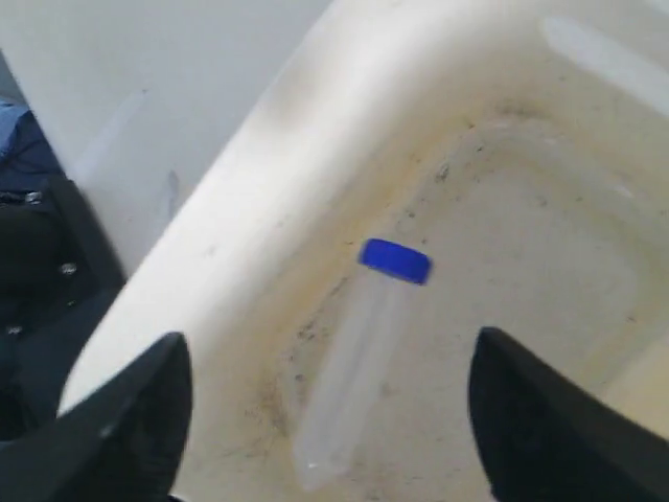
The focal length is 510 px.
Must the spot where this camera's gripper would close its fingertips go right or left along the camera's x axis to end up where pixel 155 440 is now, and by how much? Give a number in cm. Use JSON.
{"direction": "left", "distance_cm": 3.3}

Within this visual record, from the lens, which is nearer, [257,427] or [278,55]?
[257,427]

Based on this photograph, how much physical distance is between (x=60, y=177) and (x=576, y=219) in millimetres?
375

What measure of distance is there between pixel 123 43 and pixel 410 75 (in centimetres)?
29.7

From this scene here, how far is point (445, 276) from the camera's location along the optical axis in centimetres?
28.4

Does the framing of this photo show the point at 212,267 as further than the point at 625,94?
Yes

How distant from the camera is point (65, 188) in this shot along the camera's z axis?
0.409 m

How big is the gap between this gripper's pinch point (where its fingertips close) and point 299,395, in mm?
208

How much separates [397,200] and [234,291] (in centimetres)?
11.0

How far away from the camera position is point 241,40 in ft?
1.183

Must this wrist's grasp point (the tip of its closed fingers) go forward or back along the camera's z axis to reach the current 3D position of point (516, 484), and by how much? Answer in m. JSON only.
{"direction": "back", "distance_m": 0.028}

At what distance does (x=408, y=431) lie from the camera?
11.26 inches

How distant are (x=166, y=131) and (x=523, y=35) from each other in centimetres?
27.7

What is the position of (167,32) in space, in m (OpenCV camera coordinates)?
(-0.125, -0.149, 0.393)

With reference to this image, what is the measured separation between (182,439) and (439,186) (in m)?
0.213

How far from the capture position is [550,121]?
0.258 meters

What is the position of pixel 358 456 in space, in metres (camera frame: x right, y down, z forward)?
(0.014, 0.130, 0.297)

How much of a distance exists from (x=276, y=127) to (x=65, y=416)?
5.08 inches

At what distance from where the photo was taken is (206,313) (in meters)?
0.236

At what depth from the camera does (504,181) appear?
27.7 centimetres

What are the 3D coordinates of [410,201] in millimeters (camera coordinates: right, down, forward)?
(44, -16, 296)

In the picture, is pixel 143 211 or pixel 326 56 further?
pixel 143 211

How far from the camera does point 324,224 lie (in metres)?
0.260

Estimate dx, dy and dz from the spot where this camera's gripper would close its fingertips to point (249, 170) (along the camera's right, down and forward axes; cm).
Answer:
(-3.1, -5.4, 7.5)

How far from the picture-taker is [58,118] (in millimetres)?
439

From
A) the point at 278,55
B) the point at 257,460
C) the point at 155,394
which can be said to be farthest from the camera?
the point at 278,55

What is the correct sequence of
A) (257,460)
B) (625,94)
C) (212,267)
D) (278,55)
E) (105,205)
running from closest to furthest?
(625,94) → (212,267) → (257,460) → (278,55) → (105,205)
